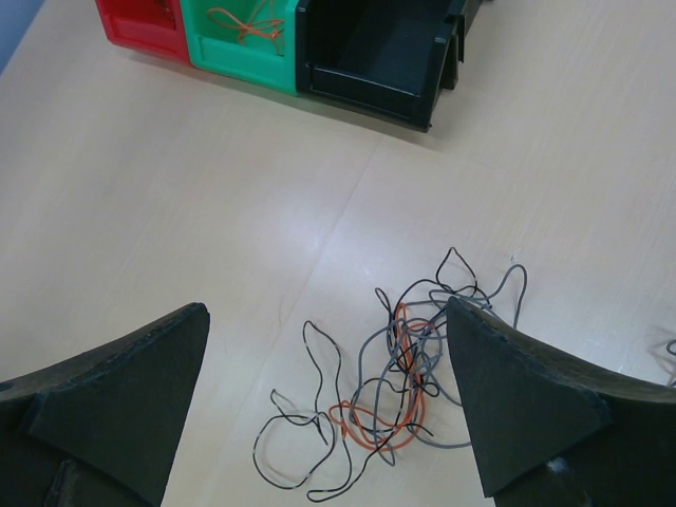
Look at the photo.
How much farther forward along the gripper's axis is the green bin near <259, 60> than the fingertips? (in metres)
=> About 0.277 m
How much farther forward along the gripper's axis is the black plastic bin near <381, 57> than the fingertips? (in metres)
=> About 0.293 m
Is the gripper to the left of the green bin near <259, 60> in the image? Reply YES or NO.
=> NO
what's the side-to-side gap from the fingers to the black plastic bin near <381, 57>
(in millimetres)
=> 44 mm to the right
